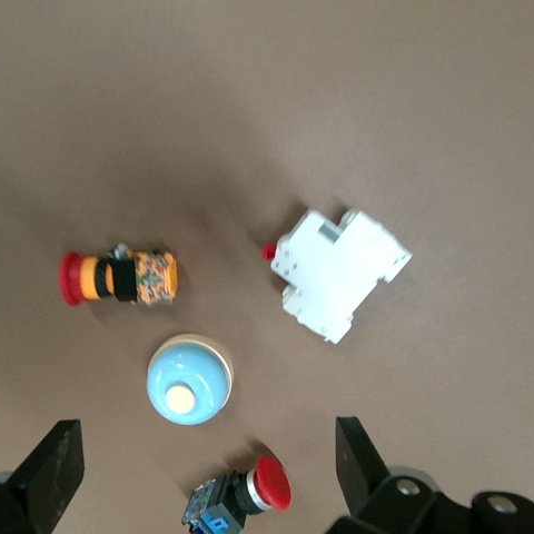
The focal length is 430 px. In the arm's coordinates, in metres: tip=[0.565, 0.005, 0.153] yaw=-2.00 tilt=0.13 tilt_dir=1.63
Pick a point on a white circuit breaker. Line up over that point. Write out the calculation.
White circuit breaker: pixel (332, 264)
Where the gripper would land: (244, 313)
Gap right in the image ≈ 0.058 m
Gap up in the image ≈ 0.043 m
Image right, in the arm's axes = (cos(yaw), sin(yaw)) = (cos(-2.00), sin(-2.00)) = (-0.416, -0.909)
Image up, in the arm's axes = (-sin(yaw), cos(yaw)) = (0.909, -0.416)
Move = gap right × image right + gap up × image up = 0.058 × (-0.416, -0.909) + 0.043 × (0.909, -0.416) = (0.015, -0.071) m
New position = tip + move = (0.565, 0.005) + (0.015, -0.071) = (0.580, -0.066) m
Length of the move = √(0.015² + (-0.071)²) = 0.073 m
Lined up to begin with (within 0.02 m)? 0.073 ≥ 0.02, so no
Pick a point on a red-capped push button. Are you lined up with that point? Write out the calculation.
Red-capped push button: pixel (270, 477)
Where the gripper would land: (244, 313)
Gap right in the image ≈ 0.021 m
Gap up in the image ≈ -0.117 m
Image right, in the arm's axes = (cos(yaw), sin(yaw)) = (cos(-2.00), sin(-2.00)) = (-0.416, -0.909)
Image up, in the arm's axes = (-sin(yaw), cos(yaw)) = (0.909, -0.416)
Move = gap right × image right + gap up × image up = 0.021 × (-0.416, -0.909) + (-0.117) × (0.909, -0.416) = (-0.115, 0.030) m
New position = tip + move = (0.565, 0.005) + (-0.115, 0.030) = (0.450, 0.035) m
Length of the move = √((-0.115)² + 0.030²) = 0.119 m
Lined up (within 0.02 m)? 0.119 ≥ 0.02, so no
